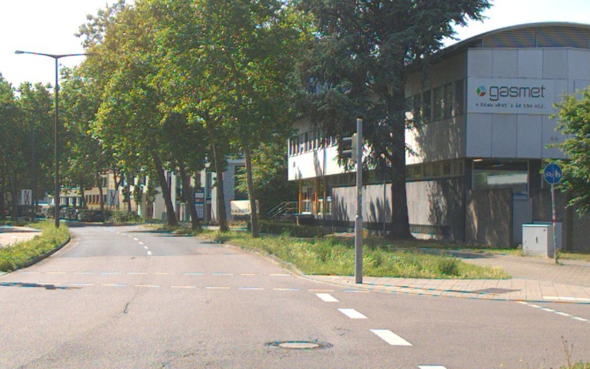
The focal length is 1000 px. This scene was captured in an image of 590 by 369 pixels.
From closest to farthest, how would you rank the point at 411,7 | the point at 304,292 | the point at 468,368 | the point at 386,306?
the point at 468,368
the point at 386,306
the point at 304,292
the point at 411,7

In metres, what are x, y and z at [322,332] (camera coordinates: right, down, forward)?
(0.33, 1.70, 12.05)

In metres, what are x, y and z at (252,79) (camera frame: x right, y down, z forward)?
(-1.74, -4.09, 41.04)

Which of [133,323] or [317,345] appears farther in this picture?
[133,323]

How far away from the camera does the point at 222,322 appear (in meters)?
13.1

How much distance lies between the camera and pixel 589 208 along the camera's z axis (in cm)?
3590

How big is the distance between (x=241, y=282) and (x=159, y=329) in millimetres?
8443

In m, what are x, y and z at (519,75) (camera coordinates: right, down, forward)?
(10.14, -4.67, 45.78)

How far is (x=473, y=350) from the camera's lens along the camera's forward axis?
1101 cm

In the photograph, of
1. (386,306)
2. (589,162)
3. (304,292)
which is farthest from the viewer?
(589,162)

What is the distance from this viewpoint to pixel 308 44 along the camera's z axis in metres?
47.3

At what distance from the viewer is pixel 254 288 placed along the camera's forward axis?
19402 mm

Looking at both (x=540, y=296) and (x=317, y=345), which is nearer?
(x=317, y=345)

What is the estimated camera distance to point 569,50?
46026 mm

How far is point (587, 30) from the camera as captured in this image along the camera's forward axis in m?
46.7

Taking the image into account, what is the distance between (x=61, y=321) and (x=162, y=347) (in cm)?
272

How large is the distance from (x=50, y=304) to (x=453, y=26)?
31996 mm

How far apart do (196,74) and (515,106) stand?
14.9 metres

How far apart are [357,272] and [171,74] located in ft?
79.7

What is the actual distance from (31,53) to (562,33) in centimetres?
3434

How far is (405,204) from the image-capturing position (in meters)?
47.8

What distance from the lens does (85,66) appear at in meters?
77.1

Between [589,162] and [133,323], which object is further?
[589,162]
